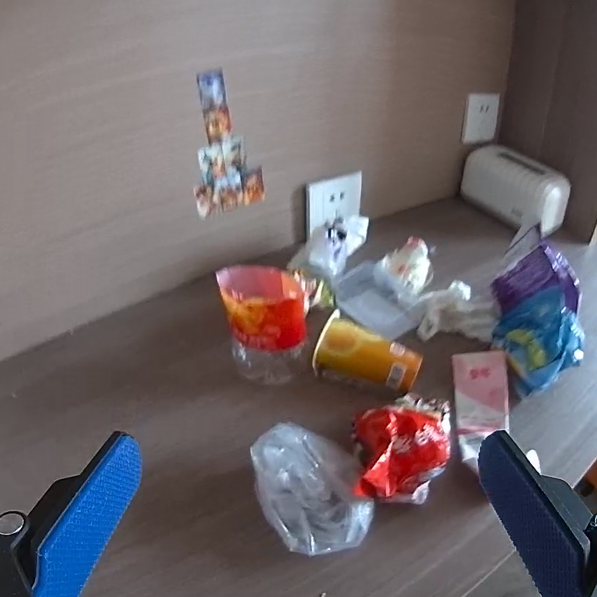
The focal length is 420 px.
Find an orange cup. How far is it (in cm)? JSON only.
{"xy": [346, 350], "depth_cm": 35.5}
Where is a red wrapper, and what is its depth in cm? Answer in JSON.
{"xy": [403, 441], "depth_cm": 27.6}
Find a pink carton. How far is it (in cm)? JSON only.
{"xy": [481, 389], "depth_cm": 34.9}
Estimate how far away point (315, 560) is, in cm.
25.9
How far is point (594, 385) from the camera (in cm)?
36.1
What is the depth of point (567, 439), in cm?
31.8
